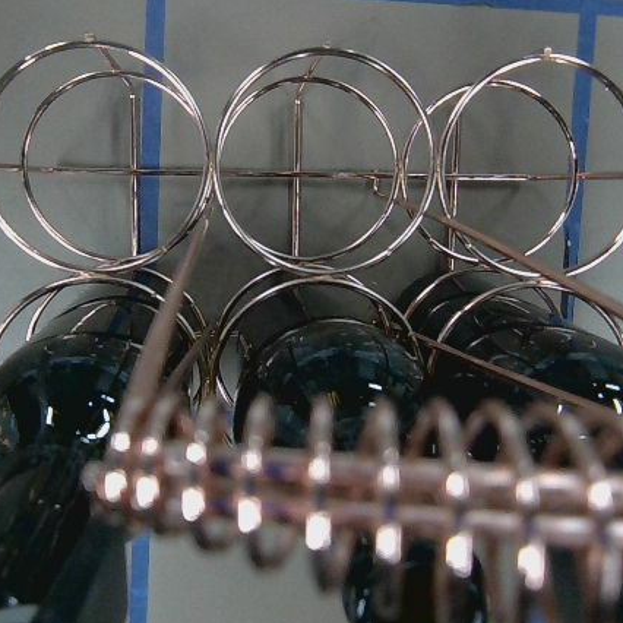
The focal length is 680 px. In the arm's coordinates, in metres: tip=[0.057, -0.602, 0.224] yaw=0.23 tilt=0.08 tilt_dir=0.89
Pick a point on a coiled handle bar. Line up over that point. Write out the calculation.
Coiled handle bar: at (391, 492)
Spot straight below the gripper: (328, 528)
Error right in the image: about 0.009 m
Error up in the image: about 0.020 m
Image right, in the arm's axes = (cos(yaw), sin(yaw)) = (cos(0.23), sin(0.23)) = (0.974, 0.228)
Image up, in the arm's axes = (-sin(yaw), cos(yaw)) = (-0.228, 0.974)
Move = error right * image right + error up * image up = 0.009 * (0.974, 0.228) + 0.020 * (-0.228, 0.974) = (0.004, 0.022) m
Target = tip + move = (0.057, -0.602) + (0.004, 0.022) = (0.061, -0.580) m
Distance to move = sqrt(0.004^2 + 0.022^2) = 0.022 m
Lined up to begin with (within 0.02 m)? 0.022 >= 0.02, so no
